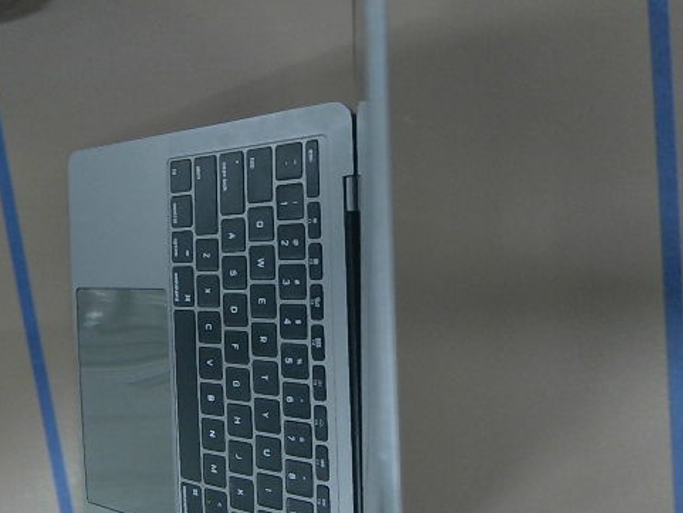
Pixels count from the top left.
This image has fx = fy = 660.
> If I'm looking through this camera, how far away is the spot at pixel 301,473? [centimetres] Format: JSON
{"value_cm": 29.1}
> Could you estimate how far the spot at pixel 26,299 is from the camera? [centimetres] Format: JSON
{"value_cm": 43.4}
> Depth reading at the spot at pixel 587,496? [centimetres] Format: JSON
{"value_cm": 38.3}
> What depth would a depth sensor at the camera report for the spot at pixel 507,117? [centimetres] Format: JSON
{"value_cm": 37.2}
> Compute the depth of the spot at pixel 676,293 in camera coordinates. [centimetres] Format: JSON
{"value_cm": 36.5}
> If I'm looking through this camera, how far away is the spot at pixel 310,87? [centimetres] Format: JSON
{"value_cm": 38.9}
